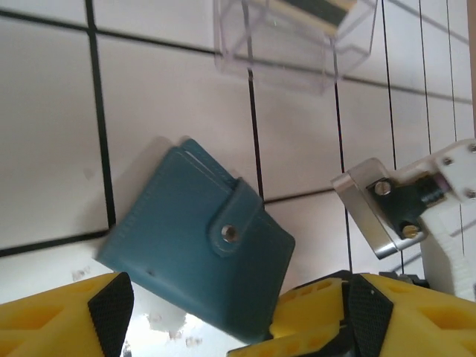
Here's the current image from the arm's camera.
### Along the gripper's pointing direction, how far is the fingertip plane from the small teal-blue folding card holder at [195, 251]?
Looks like 52 mm.

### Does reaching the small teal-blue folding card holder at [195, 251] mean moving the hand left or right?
Hmm, left.

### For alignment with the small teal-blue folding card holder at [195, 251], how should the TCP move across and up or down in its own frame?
It's 23 mm left and 29 mm down.

